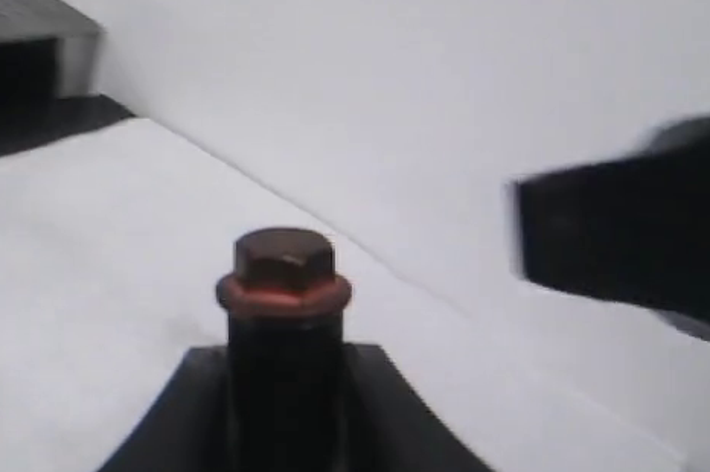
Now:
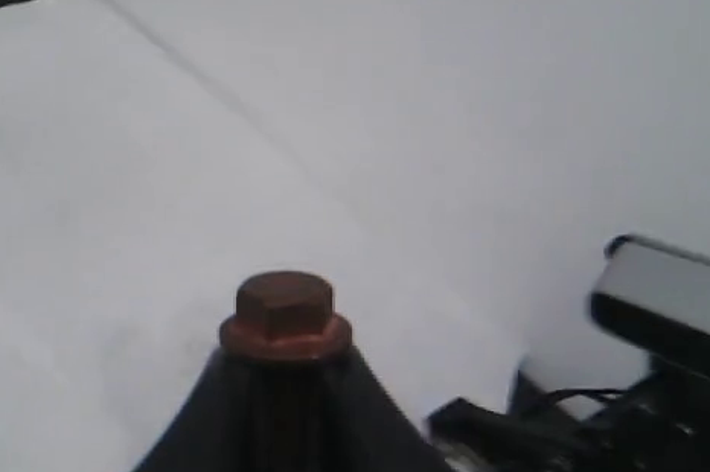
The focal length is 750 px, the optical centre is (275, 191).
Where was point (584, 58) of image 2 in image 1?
out of view
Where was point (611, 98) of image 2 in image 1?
out of view
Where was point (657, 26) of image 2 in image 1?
out of view
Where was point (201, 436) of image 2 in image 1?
on the gripper
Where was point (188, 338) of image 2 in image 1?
out of view
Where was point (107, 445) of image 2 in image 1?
out of view
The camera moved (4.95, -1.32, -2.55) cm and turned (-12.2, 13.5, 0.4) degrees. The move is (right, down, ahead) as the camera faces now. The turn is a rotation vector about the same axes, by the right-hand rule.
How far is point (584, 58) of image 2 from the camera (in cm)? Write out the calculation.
Same point in image 1: out of view, so can't triangulate
Estimated depth ≈ 57.9 cm
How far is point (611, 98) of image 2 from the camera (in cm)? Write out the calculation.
Same point in image 1: out of view, so can't triangulate
Estimated depth ≈ 58.2 cm
